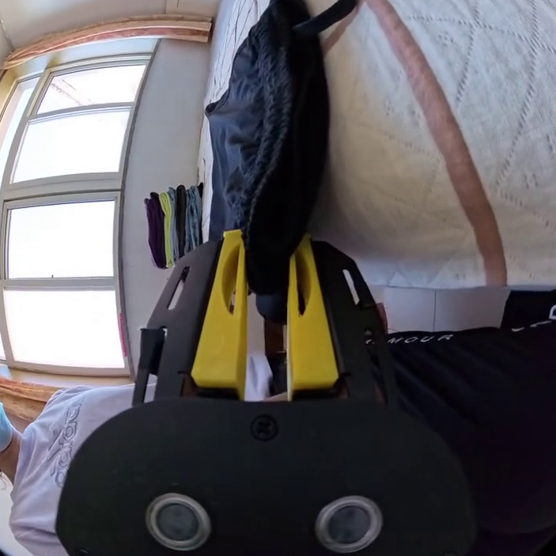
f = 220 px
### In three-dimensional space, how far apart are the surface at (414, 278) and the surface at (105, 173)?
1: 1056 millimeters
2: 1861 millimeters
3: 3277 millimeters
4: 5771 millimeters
2

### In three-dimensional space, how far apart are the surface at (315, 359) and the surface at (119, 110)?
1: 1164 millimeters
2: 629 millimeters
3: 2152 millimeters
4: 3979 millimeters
3

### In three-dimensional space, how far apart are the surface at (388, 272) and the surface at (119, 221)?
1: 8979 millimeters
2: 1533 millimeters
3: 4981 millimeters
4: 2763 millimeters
2

